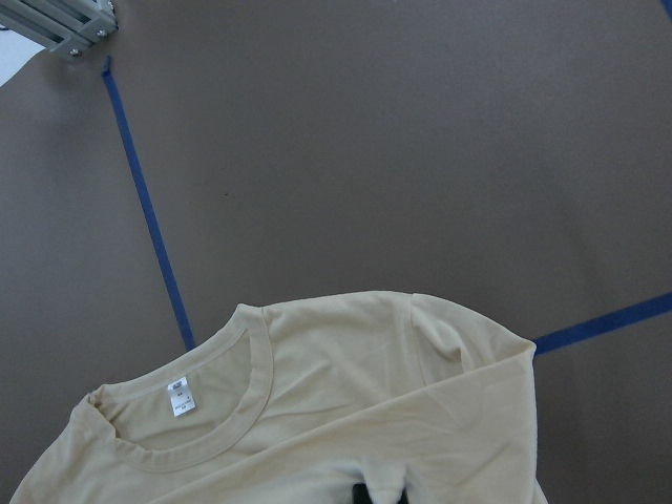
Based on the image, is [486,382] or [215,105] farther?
[215,105]

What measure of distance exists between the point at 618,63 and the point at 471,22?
0.10m

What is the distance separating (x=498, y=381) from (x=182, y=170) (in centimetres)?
29.3

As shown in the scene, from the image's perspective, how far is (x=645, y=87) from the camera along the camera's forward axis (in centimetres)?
29.5

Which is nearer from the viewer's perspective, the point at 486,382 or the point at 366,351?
the point at 486,382

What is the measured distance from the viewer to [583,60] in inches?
12.13

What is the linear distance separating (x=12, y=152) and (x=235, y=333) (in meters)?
0.31

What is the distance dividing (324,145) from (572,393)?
236 millimetres

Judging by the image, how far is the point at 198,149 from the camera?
1.323ft

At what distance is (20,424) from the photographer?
1.470ft

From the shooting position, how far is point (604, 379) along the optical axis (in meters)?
0.29

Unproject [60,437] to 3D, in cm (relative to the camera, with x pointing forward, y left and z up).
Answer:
(42.6, 24.4, -16.5)

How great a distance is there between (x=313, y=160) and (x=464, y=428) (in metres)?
0.21

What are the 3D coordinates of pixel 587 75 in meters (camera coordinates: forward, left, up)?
(0.307, -0.158, 0.111)

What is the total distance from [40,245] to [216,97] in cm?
22.4

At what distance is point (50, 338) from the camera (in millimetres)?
443

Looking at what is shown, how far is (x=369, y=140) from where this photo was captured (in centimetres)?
35.3

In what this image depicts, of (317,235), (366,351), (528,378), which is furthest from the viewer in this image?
(317,235)

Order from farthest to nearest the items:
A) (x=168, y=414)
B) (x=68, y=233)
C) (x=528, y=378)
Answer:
1. (x=68, y=233)
2. (x=168, y=414)
3. (x=528, y=378)

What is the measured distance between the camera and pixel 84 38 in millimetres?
437

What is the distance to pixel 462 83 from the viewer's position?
333 millimetres

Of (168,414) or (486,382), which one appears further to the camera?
(168,414)

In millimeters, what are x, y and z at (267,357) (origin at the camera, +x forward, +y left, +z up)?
(364, 53, -80)
